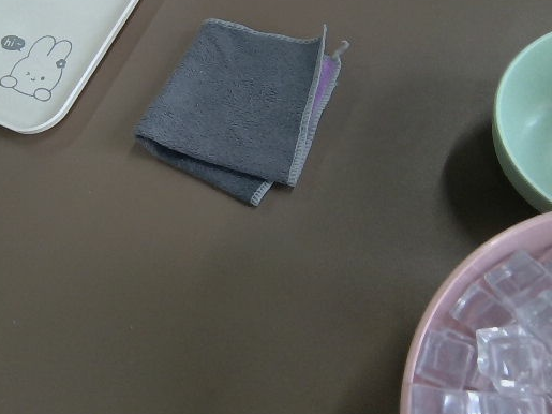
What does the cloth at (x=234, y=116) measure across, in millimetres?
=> I'd say 120 millimetres.
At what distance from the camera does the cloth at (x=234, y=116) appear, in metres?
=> It's 0.373 metres away.
